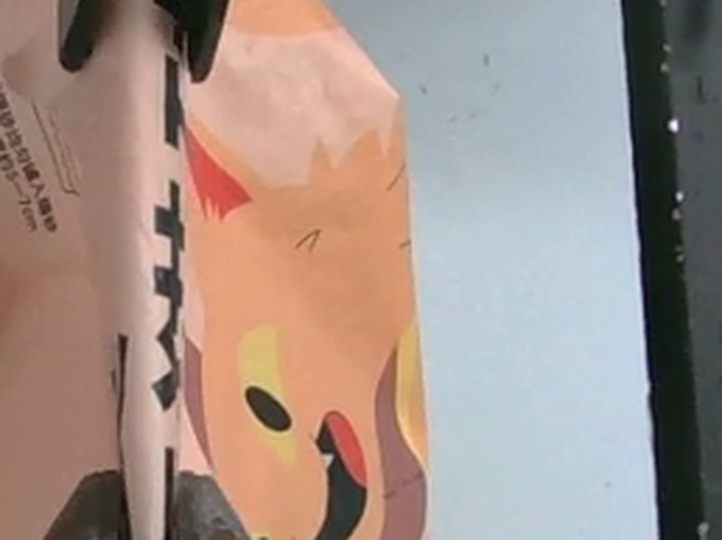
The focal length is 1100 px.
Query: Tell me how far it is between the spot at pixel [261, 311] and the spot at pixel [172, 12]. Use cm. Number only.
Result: 7.9
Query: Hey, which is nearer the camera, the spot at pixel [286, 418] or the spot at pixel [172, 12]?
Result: spot at pixel [172, 12]
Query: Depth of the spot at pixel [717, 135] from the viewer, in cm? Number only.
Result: 40.7
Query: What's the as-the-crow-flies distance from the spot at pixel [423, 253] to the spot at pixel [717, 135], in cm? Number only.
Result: 12.8
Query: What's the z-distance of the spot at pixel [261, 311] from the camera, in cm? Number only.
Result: 19.5
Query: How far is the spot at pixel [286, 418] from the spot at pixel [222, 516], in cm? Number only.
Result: 7.1
